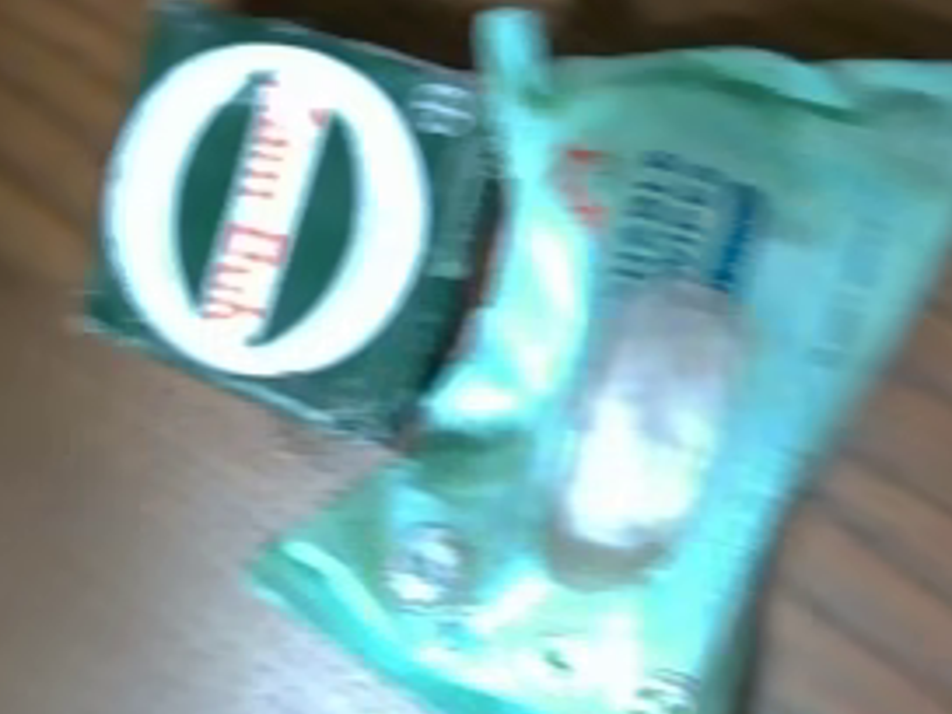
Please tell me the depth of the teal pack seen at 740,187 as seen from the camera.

About 0.157 metres.

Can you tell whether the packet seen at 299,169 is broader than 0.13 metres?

No.

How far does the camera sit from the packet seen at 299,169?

About 0.189 metres.

